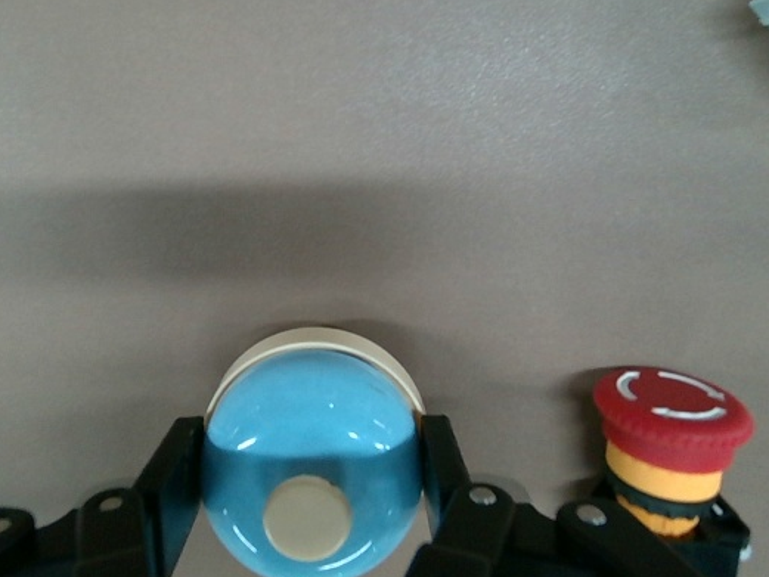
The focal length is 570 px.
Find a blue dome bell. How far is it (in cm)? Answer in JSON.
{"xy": [313, 467], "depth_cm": 12.7}
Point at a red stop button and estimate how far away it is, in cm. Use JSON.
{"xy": [669, 446], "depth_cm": 14.4}
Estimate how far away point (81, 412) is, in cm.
18.0
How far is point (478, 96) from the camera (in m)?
0.16
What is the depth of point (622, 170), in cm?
16.4
